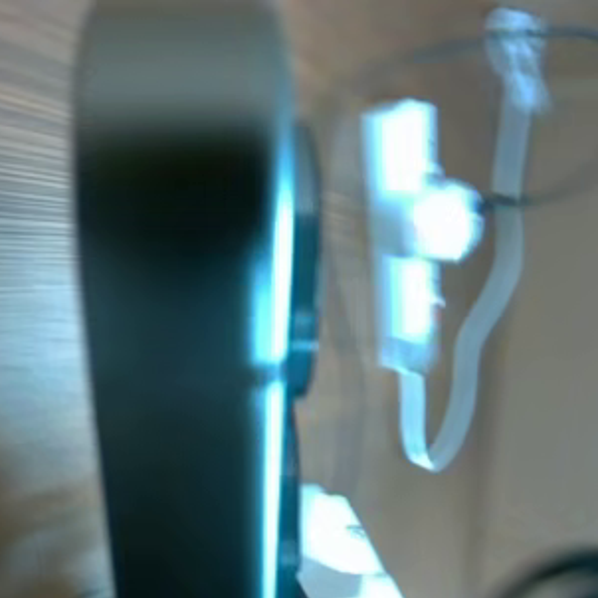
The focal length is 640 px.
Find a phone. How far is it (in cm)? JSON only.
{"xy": [181, 339], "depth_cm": 4.8}
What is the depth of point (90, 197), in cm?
4.5
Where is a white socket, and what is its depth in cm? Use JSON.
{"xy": [420, 218], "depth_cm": 44.8}
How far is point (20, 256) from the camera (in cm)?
21.6
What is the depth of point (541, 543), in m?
0.887
